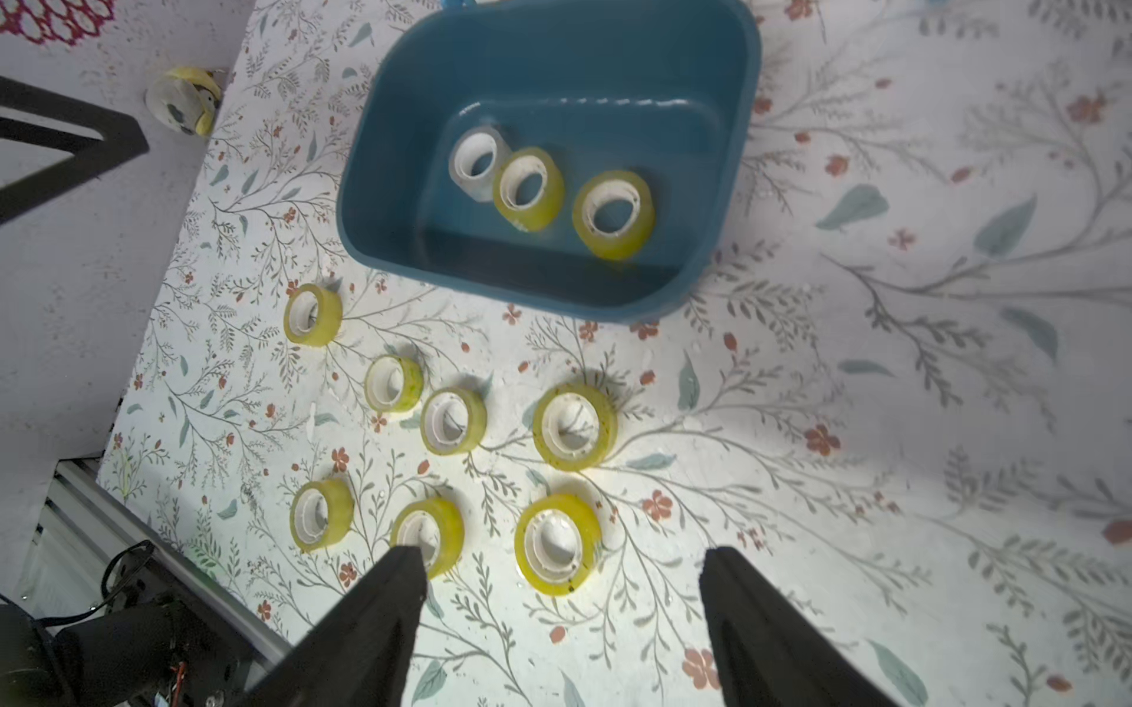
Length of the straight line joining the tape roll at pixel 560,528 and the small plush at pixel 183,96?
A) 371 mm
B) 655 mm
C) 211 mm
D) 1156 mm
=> B
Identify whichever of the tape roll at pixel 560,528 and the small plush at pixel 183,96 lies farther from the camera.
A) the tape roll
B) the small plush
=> B
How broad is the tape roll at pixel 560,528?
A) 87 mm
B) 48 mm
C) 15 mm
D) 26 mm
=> B
